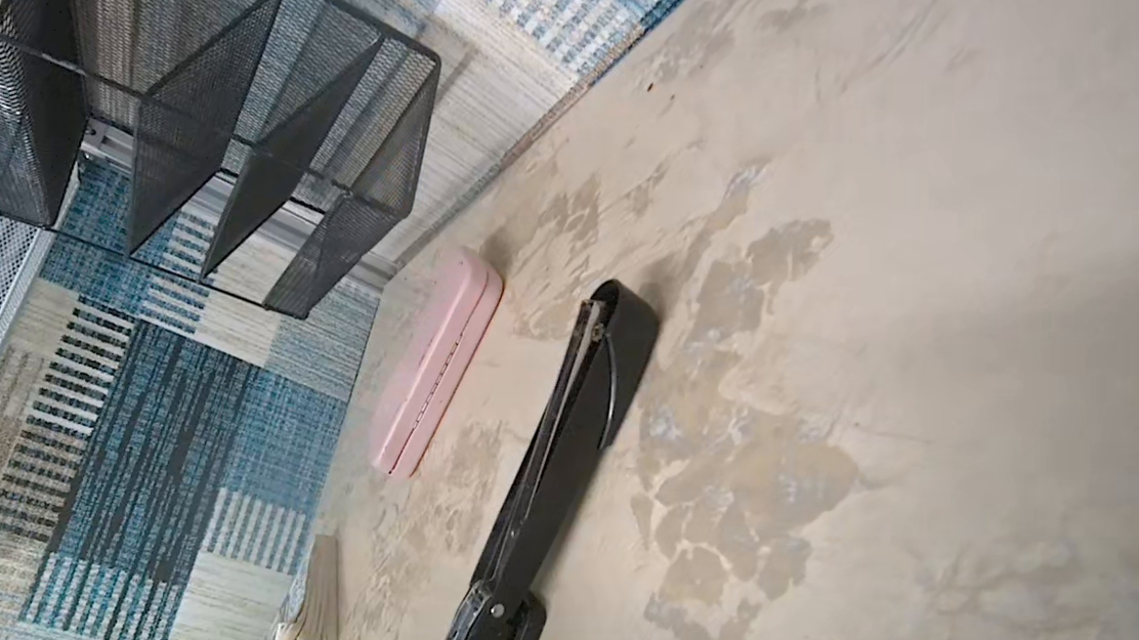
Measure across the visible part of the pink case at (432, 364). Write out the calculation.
Physical size ≈ 16.3 cm
Edge pixels: (384, 472), (480, 258)
Size in pixels = sqrt((480 - 384)^2 + (472 - 258)^2) = 235 px
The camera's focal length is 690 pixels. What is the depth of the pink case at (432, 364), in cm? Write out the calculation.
Depth = focal length * physical size / size in pixels = 690 * 16.3 / 235 = 47.9 cm
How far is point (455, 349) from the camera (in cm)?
48.8
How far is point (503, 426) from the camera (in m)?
0.415
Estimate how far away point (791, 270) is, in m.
0.245
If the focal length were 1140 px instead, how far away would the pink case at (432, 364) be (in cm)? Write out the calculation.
Depth = focal length * physical size / size in pixels = 1140 * 16.3 / 235 = 79.1 cm
